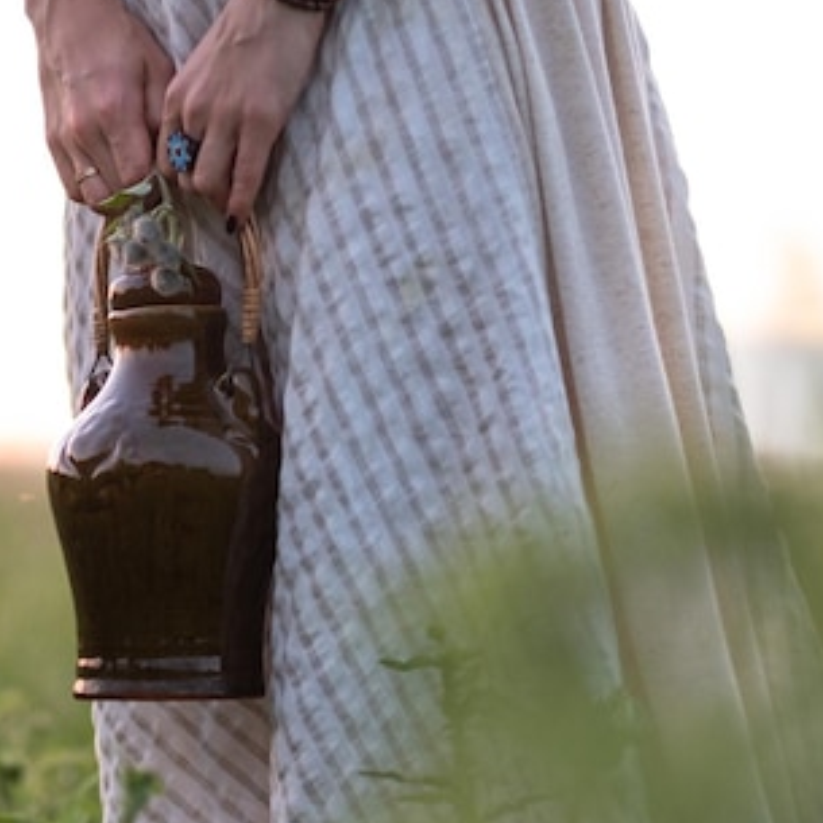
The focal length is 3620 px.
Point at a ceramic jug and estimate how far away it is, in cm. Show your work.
Position in the image: (168, 470)
Endpoints: (157, 179), (168, 697)
Apparent size = sqrt((168 - 157)^2 + (697 - 179)^2) = 518 px
Actual size ≈ 27.0 cm
Distance from the camera = focal length * actual size / apparent size = 3620 * 27.0 / 518 = 188.7 cm
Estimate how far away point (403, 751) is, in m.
1.832
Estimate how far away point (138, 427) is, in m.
1.879
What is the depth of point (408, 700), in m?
1.834
